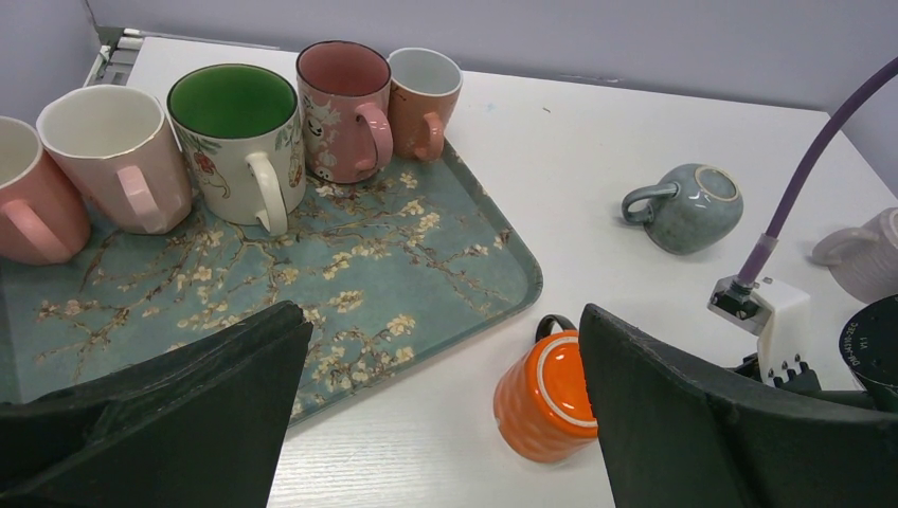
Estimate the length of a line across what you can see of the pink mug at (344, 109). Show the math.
True span ≈ 13.7 cm
Edges: (342, 42), (347, 184)
Apparent span = √((347 − 342)² + (184 − 42)²) = 142 px
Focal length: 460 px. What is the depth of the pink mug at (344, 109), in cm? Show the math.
Depth = focal length × true span / apparent span = 460 × 13.7 / 142 = 44.4 cm
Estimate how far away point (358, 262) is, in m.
0.448
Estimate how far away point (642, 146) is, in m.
0.653
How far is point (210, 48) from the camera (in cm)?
58.2
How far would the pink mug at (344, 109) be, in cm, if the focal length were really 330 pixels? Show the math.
Depth = focal length × true span / apparent span = 330 × 13.7 / 142 = 31.8 cm
